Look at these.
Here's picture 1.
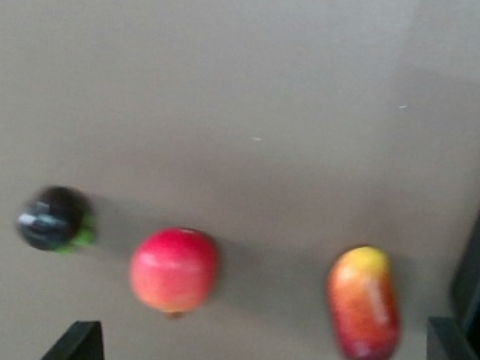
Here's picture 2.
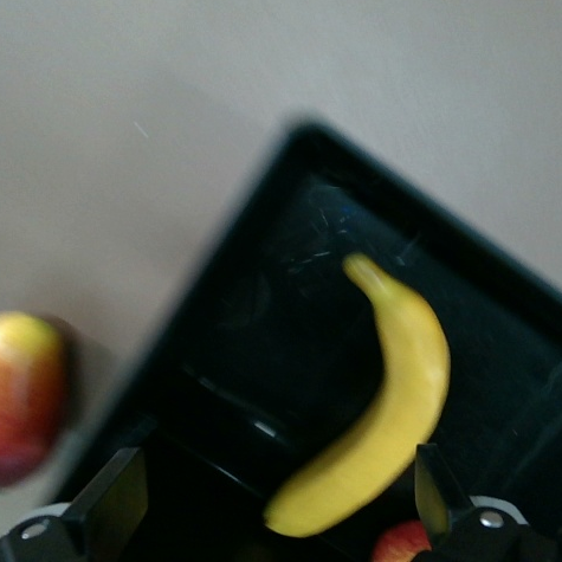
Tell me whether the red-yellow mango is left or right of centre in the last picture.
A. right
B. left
B
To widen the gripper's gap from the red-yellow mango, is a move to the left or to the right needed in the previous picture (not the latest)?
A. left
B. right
A
